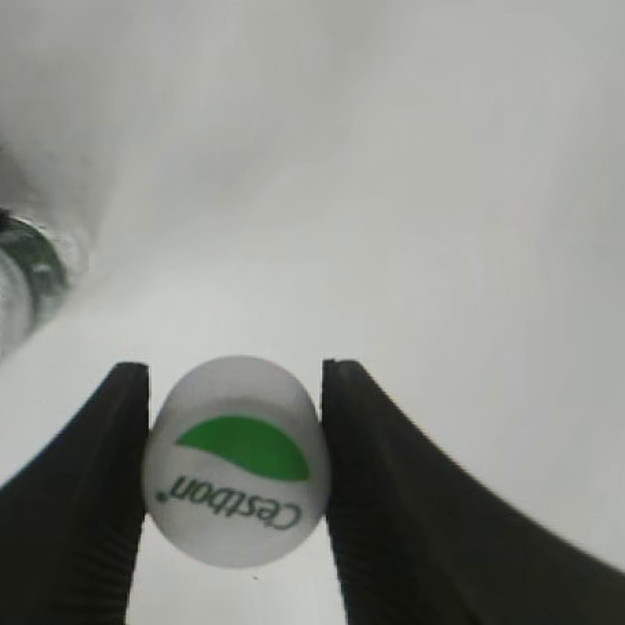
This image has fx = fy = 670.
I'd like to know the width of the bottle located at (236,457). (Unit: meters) Roughly 0.028m.
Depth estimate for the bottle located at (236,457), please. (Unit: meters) Roughly 0.100m.
